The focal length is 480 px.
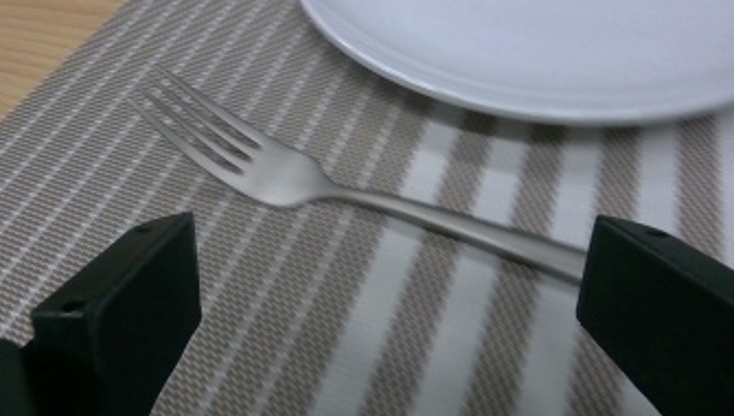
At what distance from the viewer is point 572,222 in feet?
0.466

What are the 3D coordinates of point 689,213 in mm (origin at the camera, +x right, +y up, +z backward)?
(93, -2, -143)

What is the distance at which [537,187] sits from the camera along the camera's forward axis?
0.150 m

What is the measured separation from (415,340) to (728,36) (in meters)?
0.162

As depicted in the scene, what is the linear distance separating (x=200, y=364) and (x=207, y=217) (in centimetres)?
4.6

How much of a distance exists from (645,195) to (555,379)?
0.218 ft

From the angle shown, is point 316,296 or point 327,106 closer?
point 316,296

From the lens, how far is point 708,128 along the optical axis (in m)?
0.162

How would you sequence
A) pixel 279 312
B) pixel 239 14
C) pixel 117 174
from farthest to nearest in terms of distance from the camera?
pixel 239 14 > pixel 117 174 > pixel 279 312

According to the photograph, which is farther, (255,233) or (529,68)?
(529,68)

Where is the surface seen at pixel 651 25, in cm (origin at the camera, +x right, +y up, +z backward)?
(10.9, 7.0, -18.9)

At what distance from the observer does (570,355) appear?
120mm

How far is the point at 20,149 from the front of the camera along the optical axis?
0.164 meters

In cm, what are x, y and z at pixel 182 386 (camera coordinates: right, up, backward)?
(-4.6, -4.5, -11.6)

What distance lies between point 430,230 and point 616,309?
0.061m

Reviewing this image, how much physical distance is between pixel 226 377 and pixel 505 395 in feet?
0.224

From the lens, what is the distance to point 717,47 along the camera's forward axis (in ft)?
0.578

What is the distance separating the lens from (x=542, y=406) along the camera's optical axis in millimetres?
113

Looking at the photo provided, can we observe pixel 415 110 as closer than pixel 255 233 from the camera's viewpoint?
No

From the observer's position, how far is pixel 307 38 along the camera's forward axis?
19.6 cm

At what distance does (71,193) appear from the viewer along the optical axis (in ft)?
0.498

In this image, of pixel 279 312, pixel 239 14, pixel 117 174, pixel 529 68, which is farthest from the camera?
pixel 239 14

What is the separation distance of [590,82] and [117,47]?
187 millimetres
